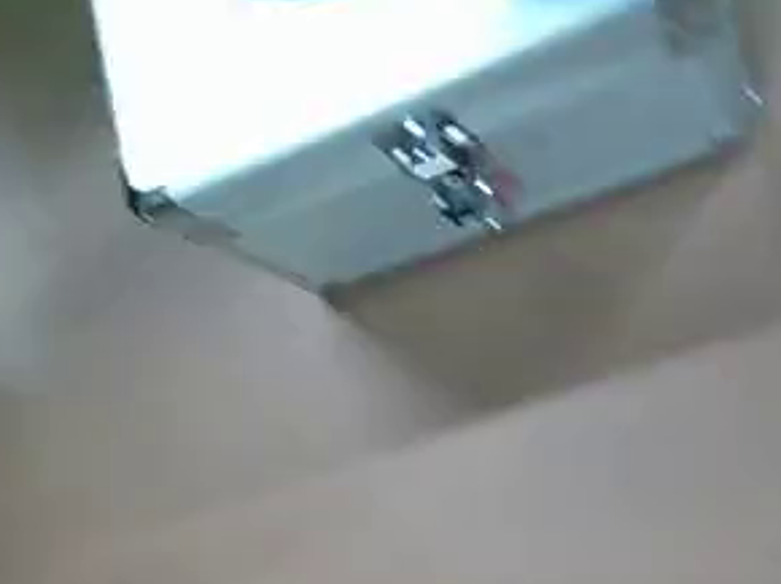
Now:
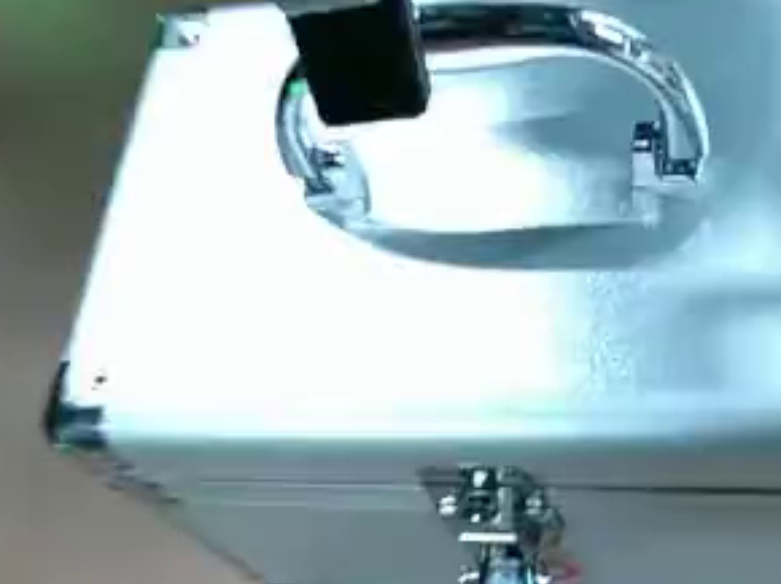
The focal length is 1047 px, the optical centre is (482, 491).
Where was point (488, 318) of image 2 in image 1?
[377, 18]
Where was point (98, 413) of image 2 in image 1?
[160, 188]
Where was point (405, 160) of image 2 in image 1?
out of view
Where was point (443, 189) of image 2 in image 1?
out of view
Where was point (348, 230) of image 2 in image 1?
out of view
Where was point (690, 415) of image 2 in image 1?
[521, 29]
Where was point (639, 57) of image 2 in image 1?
out of view
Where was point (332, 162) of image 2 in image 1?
out of view
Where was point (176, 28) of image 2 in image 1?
out of view
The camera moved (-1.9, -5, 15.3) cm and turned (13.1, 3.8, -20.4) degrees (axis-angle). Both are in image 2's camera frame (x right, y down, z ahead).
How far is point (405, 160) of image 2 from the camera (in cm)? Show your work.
Match in image 1: out of view, so can't triangulate
Estimated depth ≈ 29.1 cm
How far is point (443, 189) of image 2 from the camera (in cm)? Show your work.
Match in image 1: out of view, so can't triangulate
Estimated depth ≈ 28.5 cm
